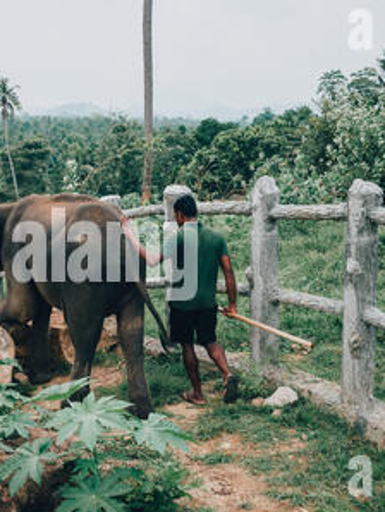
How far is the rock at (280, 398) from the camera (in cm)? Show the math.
Endpoints: (263, 404), (297, 392)
Real span ≈ 30.4 cm
Apparent span = √((297 - 263)² + (404 - 392)²) = 36 px
Focal length ≈ 610 px
Depth = focal length · real span / apparent span = 610 · 30.4 / 36 = 515.1 cm
